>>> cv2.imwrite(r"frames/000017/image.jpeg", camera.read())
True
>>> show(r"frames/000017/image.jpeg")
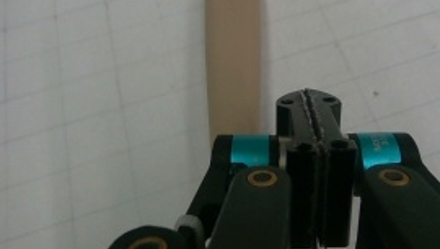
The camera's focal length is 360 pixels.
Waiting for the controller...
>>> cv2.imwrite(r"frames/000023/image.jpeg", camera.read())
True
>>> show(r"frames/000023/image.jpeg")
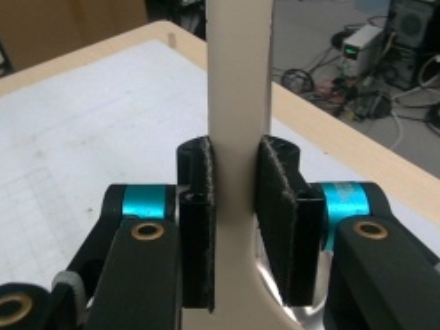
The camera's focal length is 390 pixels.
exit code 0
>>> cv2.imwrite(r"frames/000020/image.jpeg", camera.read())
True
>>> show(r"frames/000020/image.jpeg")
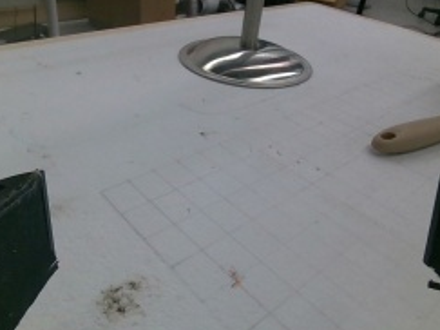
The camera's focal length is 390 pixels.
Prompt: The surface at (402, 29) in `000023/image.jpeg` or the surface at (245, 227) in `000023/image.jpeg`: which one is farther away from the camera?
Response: the surface at (402, 29) in `000023/image.jpeg`

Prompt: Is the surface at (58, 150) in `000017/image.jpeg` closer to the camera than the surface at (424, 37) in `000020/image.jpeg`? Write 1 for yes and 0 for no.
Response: 1

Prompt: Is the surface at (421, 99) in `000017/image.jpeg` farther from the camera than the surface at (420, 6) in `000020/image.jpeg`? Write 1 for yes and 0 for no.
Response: 0

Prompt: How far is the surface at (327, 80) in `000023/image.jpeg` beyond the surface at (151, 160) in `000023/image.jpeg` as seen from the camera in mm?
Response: approx. 1277 millimeters

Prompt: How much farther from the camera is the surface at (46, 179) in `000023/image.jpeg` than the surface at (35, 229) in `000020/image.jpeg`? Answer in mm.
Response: 347 millimeters

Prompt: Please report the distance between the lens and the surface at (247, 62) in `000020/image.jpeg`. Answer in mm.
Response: approx. 427 millimeters

